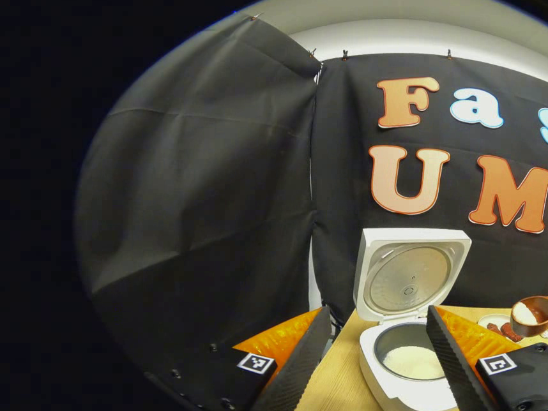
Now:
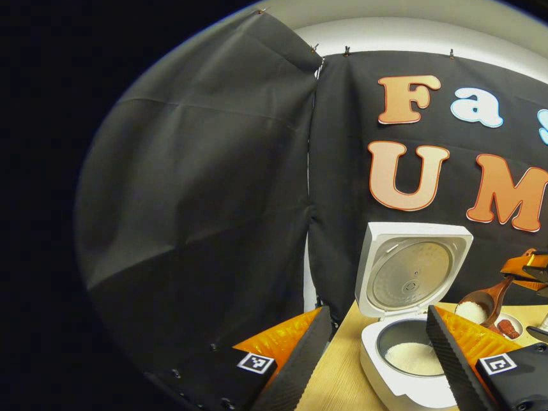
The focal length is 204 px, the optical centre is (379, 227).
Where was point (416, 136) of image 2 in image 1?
[416, 139]
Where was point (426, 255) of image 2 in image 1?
[423, 260]
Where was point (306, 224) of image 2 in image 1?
[310, 228]
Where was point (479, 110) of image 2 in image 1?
[479, 111]
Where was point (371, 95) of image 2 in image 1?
[370, 99]
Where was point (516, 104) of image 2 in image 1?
[516, 103]
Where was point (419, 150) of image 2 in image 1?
[419, 153]
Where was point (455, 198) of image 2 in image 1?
[456, 201]
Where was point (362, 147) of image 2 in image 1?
[363, 151]
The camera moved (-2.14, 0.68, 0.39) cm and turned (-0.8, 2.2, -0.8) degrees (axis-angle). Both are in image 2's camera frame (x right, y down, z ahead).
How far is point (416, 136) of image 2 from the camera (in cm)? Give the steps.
In image 1: (416, 139)
Lens distortion: too large to triangulate
Estimated depth ≈ 71.6 cm
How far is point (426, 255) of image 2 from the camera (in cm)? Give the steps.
In image 1: (423, 260)
Lens distortion: too large to triangulate
Estimated depth ≈ 36.7 cm
